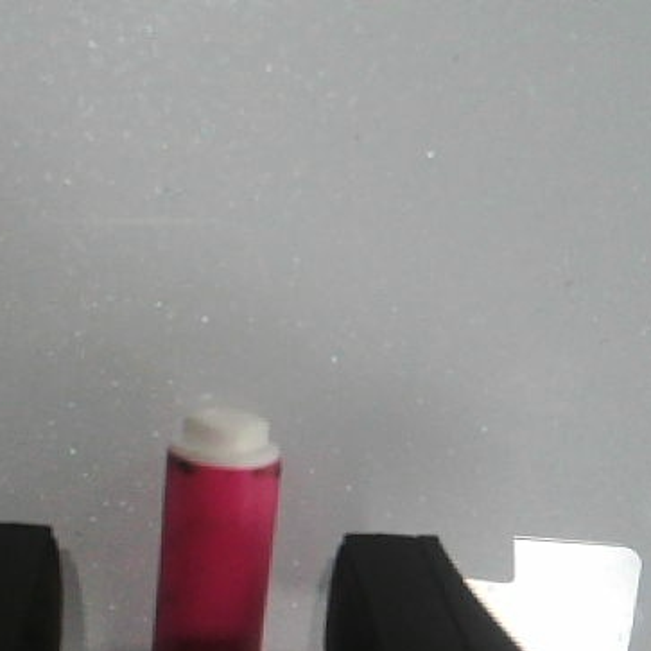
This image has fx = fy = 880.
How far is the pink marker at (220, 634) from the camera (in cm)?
12.8
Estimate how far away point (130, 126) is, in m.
0.13
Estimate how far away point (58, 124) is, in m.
0.13
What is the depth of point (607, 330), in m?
0.13
